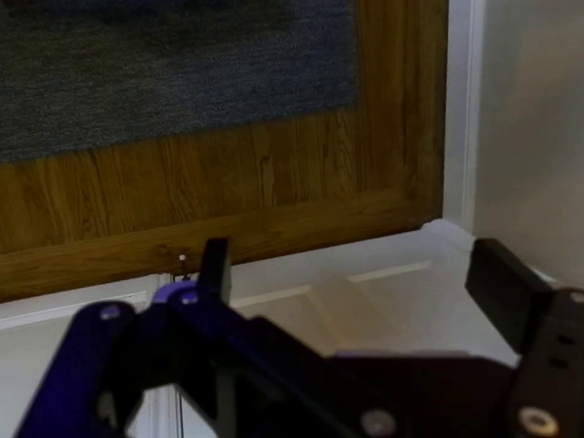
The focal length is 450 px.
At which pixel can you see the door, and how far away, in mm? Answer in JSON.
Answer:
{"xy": [399, 298], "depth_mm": 1121}

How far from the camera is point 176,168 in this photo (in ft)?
4.071

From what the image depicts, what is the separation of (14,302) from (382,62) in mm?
1258

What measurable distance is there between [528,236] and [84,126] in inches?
46.83

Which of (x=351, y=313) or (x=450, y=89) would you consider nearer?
(x=351, y=313)

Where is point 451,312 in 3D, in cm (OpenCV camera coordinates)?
(36.6, 21.5, 104.7)

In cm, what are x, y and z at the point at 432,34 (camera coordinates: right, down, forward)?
(41.0, -54.1, 133.5)

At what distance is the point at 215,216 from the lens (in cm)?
131.9

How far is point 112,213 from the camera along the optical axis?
1.229 m

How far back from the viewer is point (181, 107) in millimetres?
1189

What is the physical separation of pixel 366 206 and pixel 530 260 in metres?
0.483

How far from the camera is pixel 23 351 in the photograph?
100.7cm

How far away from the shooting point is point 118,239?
1258mm

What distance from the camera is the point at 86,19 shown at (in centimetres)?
105.9

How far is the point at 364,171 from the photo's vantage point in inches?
55.78

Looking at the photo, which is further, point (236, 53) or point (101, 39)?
point (236, 53)

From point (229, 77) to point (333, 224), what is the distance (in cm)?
55.7

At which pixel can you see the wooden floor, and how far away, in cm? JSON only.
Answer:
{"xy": [89, 207], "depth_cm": 120.5}
